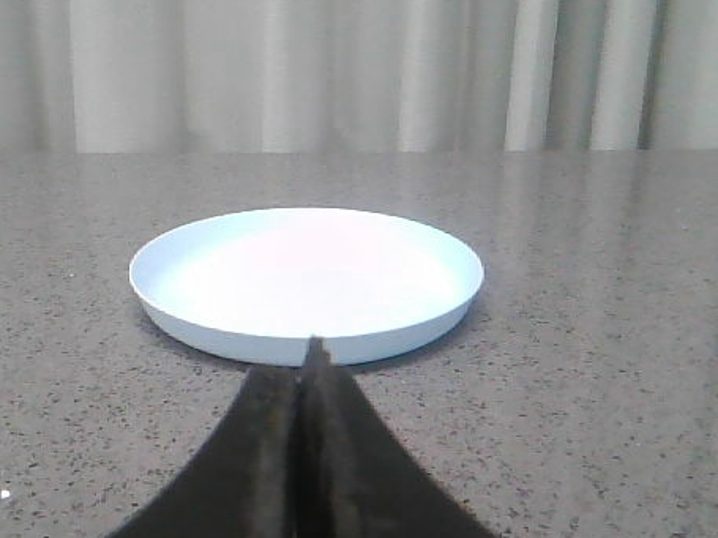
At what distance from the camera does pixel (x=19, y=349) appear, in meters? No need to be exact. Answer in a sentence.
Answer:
Pixel (x=19, y=349) lies at roughly 0.35 meters from the camera.
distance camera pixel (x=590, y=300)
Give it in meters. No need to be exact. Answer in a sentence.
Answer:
The range from the camera to pixel (x=590, y=300) is 0.42 meters.
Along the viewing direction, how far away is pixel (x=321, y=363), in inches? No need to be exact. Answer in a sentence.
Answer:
From the viewpoint of this photo, pixel (x=321, y=363) is 5 inches away.
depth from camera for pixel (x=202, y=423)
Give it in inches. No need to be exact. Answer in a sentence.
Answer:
Pixel (x=202, y=423) has a depth from the camera of 12 inches.
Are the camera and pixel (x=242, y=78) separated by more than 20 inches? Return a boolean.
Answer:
true
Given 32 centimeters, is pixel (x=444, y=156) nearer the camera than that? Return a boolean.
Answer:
false
